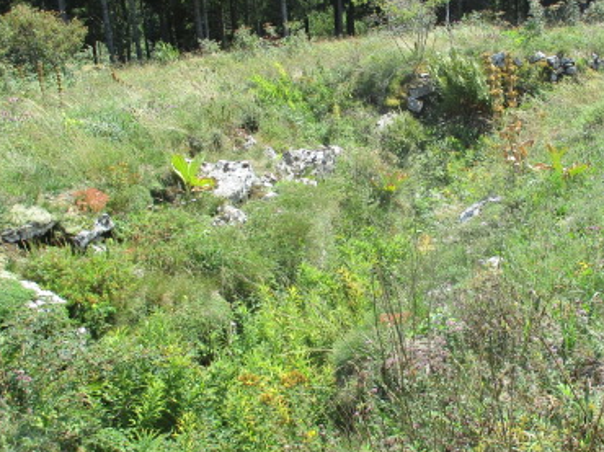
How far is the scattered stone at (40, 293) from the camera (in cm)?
464.1
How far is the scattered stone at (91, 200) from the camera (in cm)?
613.7
